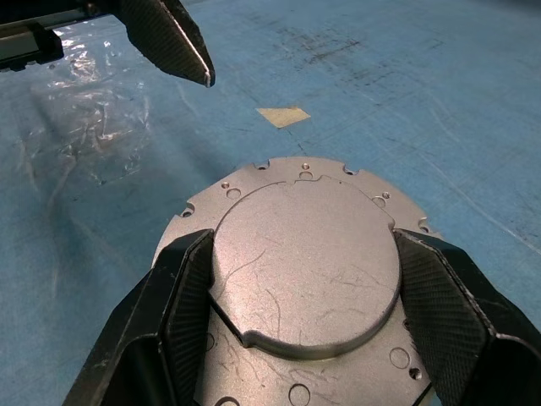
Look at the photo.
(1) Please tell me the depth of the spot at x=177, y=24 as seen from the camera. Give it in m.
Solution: approximately 0.108 m
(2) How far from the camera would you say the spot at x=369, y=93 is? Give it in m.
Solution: approximately 0.230 m
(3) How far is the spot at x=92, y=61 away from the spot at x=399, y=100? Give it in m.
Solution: approximately 0.254 m
